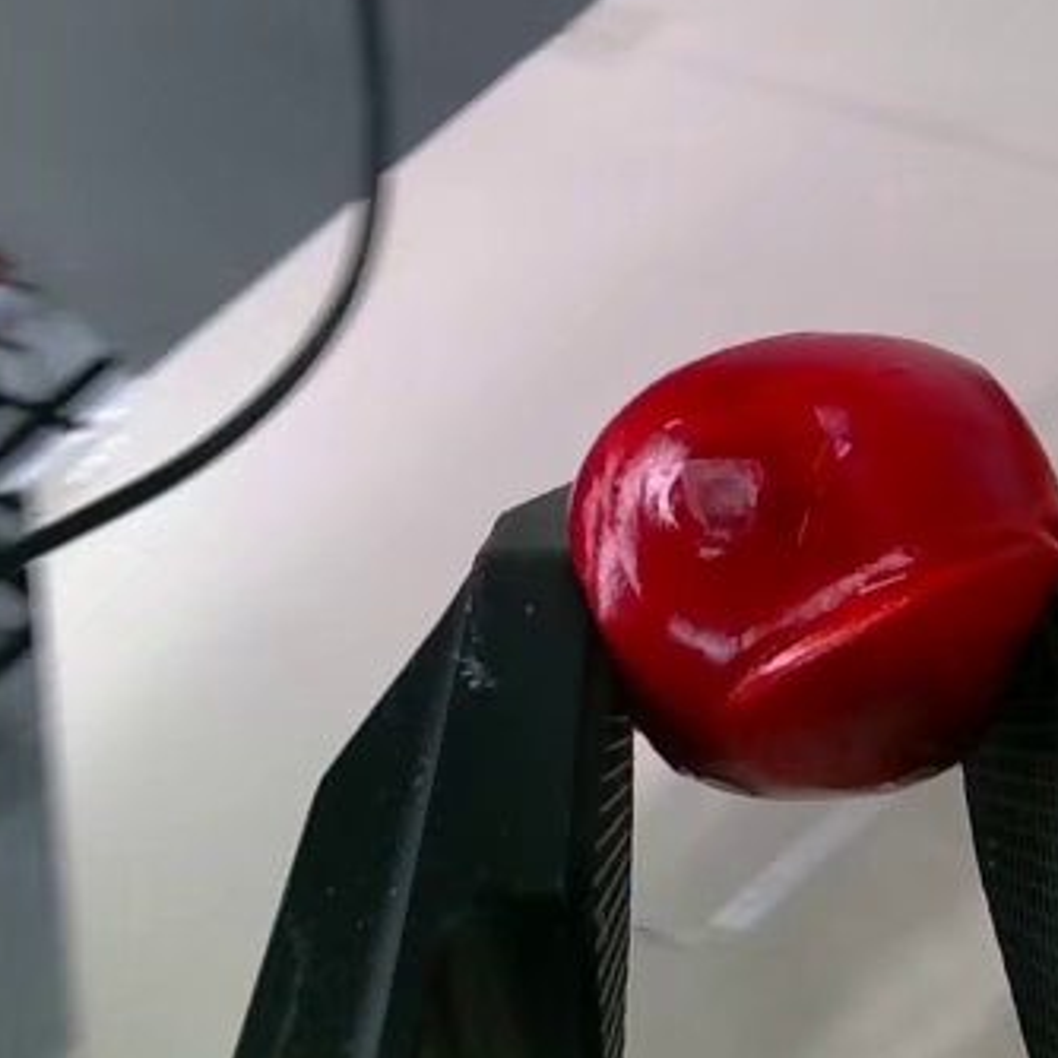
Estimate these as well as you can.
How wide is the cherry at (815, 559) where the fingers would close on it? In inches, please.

1.1 inches

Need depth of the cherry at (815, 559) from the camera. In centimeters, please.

6.7 centimeters

